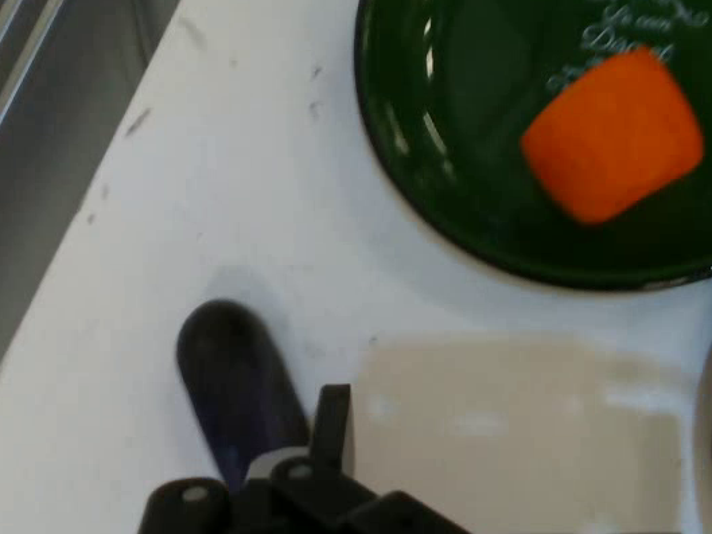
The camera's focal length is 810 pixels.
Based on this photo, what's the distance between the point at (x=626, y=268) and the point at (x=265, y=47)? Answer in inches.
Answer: About 8.3in apart.
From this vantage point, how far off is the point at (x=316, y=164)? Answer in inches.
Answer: I'd say 15.6in.
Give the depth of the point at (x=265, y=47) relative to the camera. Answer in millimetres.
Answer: It's about 415mm away.
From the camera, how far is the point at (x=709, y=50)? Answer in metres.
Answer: Somewhere near 0.346m.
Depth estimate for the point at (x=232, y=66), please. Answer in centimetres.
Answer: I'd estimate 41.9cm.
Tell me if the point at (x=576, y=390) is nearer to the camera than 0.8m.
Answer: yes
